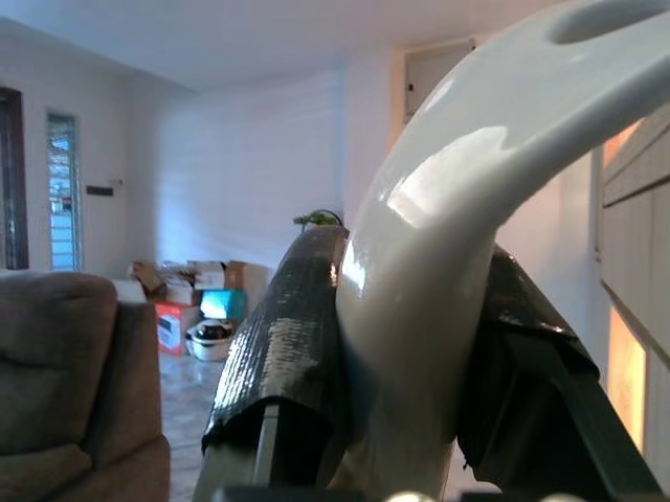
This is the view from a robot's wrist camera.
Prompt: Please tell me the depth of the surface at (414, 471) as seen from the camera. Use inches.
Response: 2.7 inches

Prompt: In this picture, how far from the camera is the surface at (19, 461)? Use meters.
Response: 0.869 meters

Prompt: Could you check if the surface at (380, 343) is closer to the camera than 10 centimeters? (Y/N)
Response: Y

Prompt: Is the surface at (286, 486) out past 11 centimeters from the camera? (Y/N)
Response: N

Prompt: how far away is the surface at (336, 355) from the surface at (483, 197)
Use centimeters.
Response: 3.2 centimeters

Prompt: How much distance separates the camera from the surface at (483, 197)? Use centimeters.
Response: 6.3 centimeters

